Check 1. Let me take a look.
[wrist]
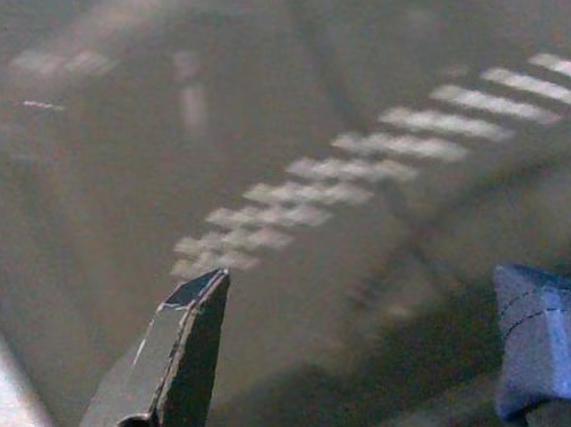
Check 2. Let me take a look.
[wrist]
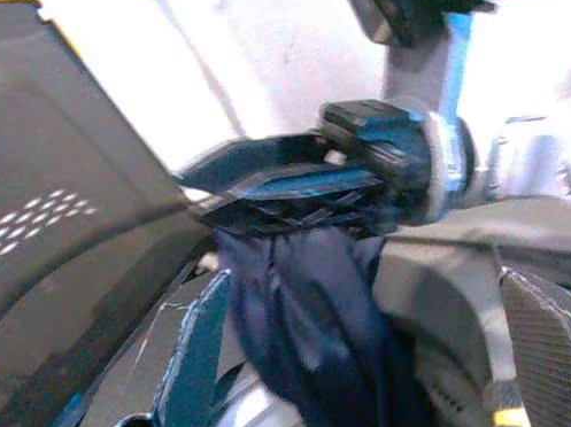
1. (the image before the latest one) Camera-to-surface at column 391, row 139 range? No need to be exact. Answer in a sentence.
In camera coordinates, the surface at column 391, row 139 has a depth of 8 inches.
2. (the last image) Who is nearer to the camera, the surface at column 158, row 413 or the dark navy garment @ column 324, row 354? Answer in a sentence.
Of the surface at column 158, row 413 and the dark navy garment @ column 324, row 354, nearest the camera position is the surface at column 158, row 413.
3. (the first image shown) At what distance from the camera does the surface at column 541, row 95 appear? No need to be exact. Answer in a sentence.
The surface at column 541, row 95 has a depth from the camera of 8 inches.
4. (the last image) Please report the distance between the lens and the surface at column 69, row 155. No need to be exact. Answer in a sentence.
The camera is separated from the surface at column 69, row 155 by 15 inches.
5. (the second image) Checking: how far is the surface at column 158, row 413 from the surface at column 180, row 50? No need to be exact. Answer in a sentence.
In the real scene, the surface at column 158, row 413 and the surface at column 180, row 50 are separated by 27 inches, point to point.
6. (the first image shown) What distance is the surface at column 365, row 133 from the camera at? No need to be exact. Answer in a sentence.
The depth at the surface at column 365, row 133 is 8 inches.
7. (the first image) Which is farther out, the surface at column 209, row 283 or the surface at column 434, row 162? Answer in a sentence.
Of the surface at column 209, row 283 and the surface at column 434, row 162, the one farther from the camera is the surface at column 434, row 162.
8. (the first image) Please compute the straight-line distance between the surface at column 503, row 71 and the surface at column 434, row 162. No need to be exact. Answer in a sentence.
A string stretched from the surface at column 503, row 71 to the surface at column 434, row 162 would measure 2 inches.
